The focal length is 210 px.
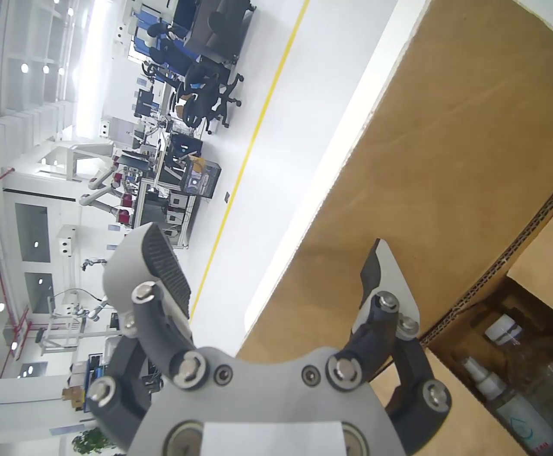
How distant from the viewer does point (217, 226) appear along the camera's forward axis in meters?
2.65

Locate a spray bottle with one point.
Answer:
(490, 383)

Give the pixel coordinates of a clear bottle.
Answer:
(502,330)

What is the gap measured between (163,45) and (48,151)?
4.97 meters

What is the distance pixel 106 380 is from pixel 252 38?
11.227ft

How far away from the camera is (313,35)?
1.53 metres

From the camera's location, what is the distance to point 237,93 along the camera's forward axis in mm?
2592

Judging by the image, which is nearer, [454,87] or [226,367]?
[226,367]

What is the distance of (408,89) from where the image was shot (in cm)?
9.9

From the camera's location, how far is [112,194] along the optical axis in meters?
3.22

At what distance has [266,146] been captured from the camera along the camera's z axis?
190.5 centimetres

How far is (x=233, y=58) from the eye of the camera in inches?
105.81

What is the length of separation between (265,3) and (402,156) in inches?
135.57

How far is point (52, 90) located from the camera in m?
4.05

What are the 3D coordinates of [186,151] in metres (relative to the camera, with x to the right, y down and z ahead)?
(-1.424, -1.376, 3.552)

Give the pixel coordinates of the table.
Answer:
(345, 130)

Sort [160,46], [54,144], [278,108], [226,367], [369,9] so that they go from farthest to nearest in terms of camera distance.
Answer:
1. [54,144]
2. [160,46]
3. [278,108]
4. [369,9]
5. [226,367]

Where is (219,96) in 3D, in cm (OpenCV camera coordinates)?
(-62.4, -169.4, 254.9)

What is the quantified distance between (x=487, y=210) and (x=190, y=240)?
3734mm

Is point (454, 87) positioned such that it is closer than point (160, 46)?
Yes
